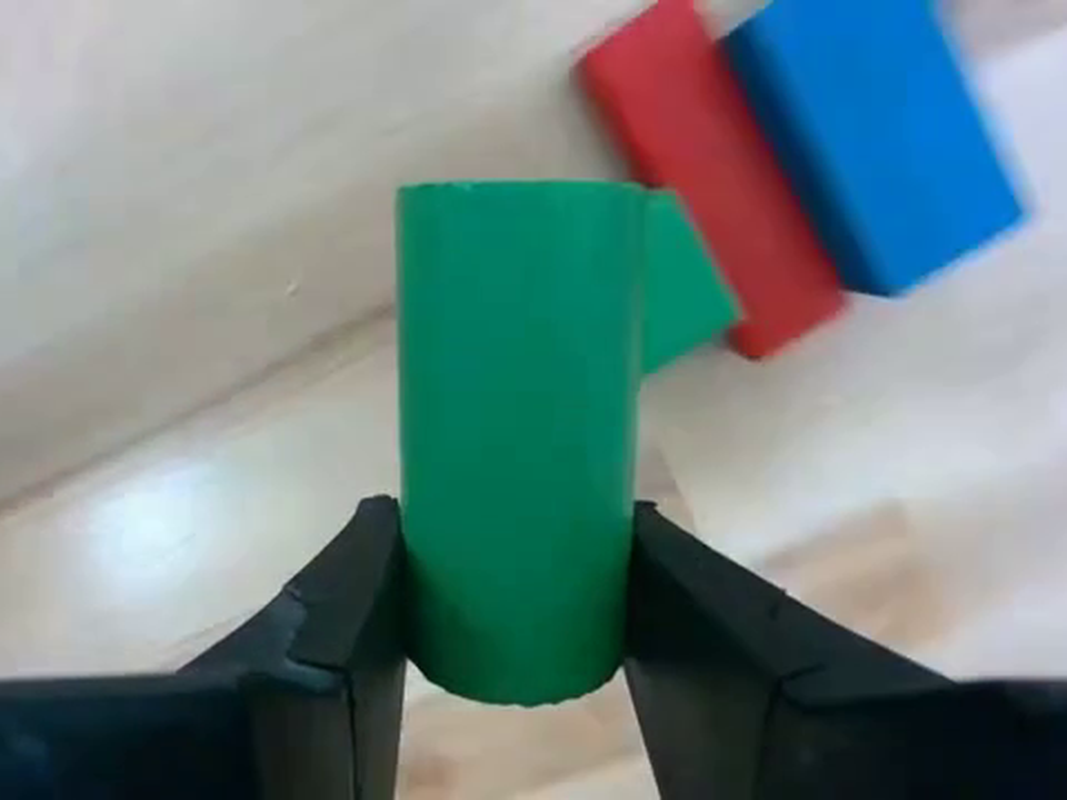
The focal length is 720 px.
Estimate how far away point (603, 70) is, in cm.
14.3
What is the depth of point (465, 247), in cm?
7.5
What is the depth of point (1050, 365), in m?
0.170
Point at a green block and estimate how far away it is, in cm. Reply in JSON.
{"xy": [516, 434], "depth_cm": 7.8}
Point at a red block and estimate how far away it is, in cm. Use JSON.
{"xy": [705, 205], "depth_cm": 14.7}
